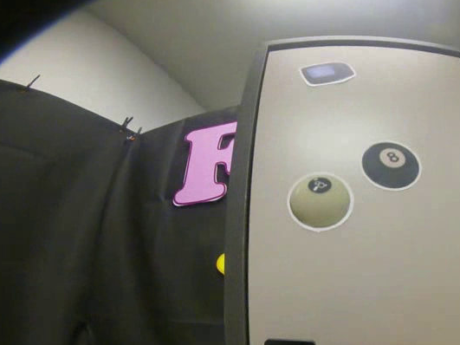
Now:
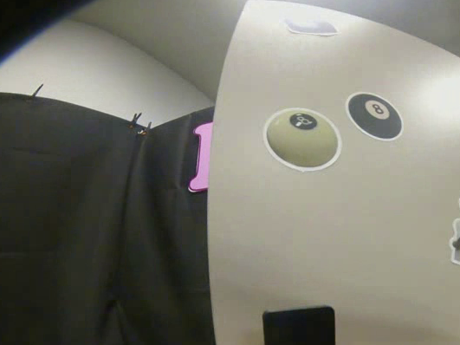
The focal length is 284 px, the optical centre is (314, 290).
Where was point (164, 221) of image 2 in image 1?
[142, 239]
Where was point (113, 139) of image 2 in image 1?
[101, 142]
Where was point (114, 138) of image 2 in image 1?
[102, 141]
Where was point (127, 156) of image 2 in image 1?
[112, 162]
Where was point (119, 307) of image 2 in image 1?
[91, 328]
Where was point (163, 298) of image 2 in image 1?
[136, 322]
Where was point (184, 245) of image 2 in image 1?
[161, 267]
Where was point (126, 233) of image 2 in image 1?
[103, 249]
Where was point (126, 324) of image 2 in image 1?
out of view
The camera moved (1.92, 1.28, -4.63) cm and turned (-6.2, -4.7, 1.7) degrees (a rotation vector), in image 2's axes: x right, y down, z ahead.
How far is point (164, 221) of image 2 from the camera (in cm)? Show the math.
Same point in image 1: (142, 239)
Lens distortion: too large to triangulate
Depth ~ 79.1 cm
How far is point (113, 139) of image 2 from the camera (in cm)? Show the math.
Same point in image 1: (101, 142)
Lens distortion: too large to triangulate
Depth ~ 67.4 cm
